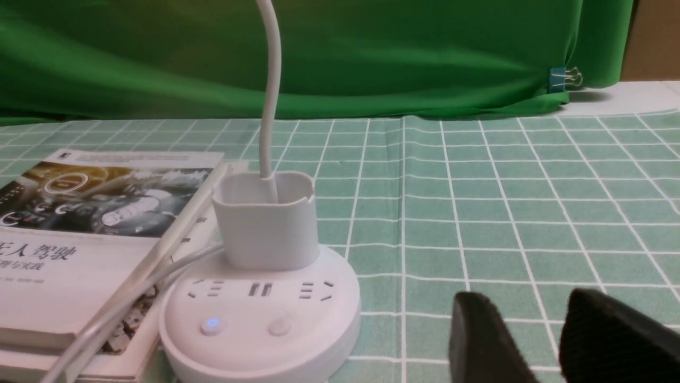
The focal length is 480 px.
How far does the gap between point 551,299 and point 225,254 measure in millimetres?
244

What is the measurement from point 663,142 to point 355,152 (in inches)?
13.95

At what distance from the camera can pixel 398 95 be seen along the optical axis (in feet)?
2.196

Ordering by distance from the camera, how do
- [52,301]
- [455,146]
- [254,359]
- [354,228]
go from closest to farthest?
[254,359] → [52,301] → [354,228] → [455,146]

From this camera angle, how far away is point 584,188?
48.1cm

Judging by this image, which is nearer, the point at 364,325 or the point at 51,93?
the point at 364,325

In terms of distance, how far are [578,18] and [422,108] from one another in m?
0.217

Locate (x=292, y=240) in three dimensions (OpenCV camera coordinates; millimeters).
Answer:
(-40, 28, 333)

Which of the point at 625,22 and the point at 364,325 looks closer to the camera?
the point at 364,325

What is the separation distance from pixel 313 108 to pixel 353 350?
0.436m

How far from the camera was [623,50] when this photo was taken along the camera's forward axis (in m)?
0.646

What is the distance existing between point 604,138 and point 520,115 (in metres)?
0.108

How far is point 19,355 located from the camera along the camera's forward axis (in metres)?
0.298

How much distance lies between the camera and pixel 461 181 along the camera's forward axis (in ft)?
1.661

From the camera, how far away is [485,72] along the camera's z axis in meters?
0.637

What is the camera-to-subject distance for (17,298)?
0.324 metres

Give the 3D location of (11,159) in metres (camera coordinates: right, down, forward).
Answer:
(-0.419, -0.051, 0.598)

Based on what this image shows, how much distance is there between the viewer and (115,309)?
0.314 meters

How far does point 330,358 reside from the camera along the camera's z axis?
296 millimetres

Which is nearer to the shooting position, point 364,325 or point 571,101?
point 364,325

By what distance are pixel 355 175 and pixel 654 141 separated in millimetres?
347

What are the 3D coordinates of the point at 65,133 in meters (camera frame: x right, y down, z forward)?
(-0.392, -0.092, 0.667)

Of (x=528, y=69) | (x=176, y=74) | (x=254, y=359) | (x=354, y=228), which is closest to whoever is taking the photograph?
(x=254, y=359)
